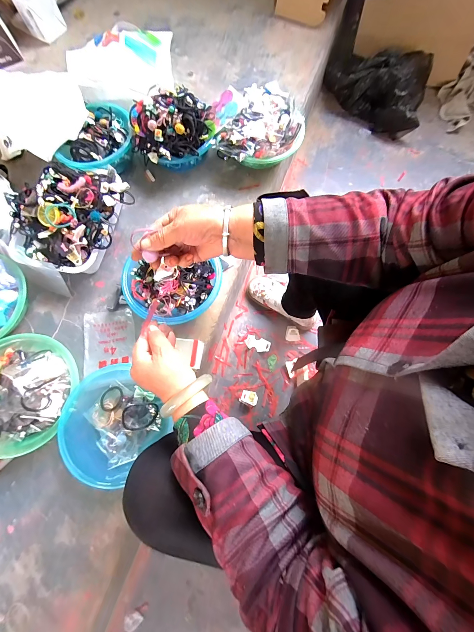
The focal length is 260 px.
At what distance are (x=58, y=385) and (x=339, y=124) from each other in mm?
1323

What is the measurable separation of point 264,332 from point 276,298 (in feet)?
0.39

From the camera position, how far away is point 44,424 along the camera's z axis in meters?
0.52

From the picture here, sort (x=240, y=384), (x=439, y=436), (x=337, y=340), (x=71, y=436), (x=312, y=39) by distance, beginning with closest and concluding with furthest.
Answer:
(x=439, y=436)
(x=337, y=340)
(x=71, y=436)
(x=240, y=384)
(x=312, y=39)

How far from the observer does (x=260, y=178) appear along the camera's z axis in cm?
78.9

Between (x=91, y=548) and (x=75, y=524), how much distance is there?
0.06m

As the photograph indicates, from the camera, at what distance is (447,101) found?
1.03 m

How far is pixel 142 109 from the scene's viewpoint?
625mm

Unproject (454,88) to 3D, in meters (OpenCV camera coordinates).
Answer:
(0.877, -0.918, 1.033)

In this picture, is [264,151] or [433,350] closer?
[433,350]

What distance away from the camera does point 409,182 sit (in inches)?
37.55

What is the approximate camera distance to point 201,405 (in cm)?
29.7

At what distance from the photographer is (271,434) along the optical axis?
0.41 m

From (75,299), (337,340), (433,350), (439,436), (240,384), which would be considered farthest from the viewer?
(240,384)

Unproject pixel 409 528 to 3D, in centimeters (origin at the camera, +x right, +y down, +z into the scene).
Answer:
(10.1, 12.5, 15.0)

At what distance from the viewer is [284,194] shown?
32.8cm

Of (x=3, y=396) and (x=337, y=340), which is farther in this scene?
(x=3, y=396)

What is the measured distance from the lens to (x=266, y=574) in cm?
23.4

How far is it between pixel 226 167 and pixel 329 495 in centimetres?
82.2

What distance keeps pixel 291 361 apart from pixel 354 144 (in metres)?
0.90

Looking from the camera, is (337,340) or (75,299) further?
(75,299)

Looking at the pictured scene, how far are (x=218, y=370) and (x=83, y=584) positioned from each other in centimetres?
51.3

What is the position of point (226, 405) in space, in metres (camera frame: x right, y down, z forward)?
(-0.032, 0.261, 0.746)
